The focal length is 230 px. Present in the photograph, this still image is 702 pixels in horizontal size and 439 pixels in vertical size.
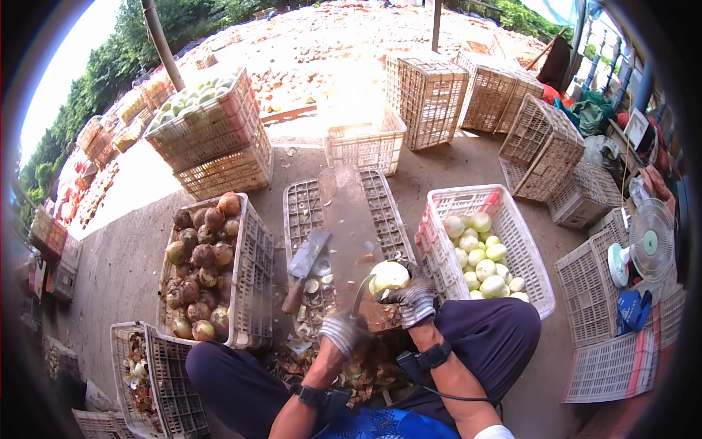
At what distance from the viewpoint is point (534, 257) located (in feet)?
1.89

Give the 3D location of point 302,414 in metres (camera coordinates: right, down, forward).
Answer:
(-0.082, 0.318, 0.289)

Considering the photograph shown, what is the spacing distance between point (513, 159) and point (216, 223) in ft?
5.37

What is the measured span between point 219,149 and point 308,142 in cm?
58.0

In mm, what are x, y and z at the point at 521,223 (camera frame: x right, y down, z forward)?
(619, -28, 640)

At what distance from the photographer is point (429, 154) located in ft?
3.92

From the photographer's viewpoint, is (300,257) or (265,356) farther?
(265,356)

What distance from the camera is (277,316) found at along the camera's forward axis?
798mm

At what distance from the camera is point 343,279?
0.56 m

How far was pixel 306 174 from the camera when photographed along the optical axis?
1156 mm

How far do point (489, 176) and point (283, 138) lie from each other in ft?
4.21

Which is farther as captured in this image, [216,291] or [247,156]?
[247,156]

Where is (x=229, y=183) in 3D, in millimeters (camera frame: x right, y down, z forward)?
(-629, -254, 1048)

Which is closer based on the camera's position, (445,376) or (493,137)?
(445,376)

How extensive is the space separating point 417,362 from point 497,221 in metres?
0.71

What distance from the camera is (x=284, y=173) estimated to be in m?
1.17

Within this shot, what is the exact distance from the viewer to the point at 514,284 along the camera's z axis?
63.3 centimetres

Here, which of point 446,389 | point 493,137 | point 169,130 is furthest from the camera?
point 493,137

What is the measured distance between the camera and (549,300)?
50.8cm

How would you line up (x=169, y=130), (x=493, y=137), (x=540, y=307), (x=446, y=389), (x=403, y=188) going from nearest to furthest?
1. (x=446, y=389)
2. (x=540, y=307)
3. (x=169, y=130)
4. (x=403, y=188)
5. (x=493, y=137)

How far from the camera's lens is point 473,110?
114.1 centimetres

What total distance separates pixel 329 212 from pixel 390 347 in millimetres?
485

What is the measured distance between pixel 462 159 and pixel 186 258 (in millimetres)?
1440
